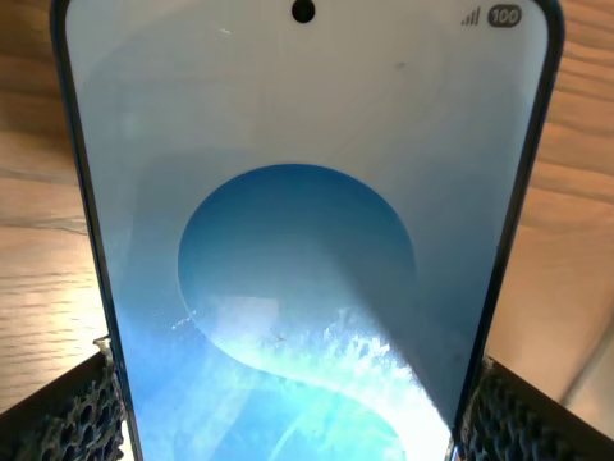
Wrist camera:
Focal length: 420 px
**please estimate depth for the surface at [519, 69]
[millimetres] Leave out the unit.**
61

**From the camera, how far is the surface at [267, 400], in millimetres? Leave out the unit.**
87

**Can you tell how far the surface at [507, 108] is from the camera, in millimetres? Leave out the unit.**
63

